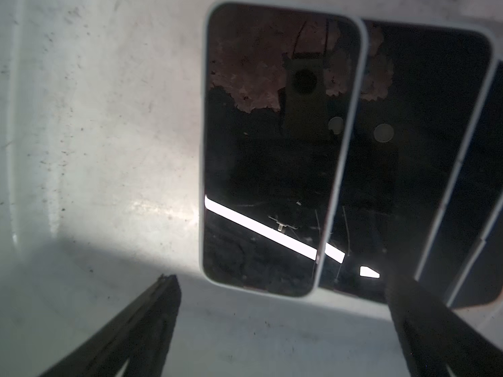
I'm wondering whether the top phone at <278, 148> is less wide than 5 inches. yes
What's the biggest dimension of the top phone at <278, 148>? The longest side of the top phone at <278, 148> is approximately 5.9 inches.
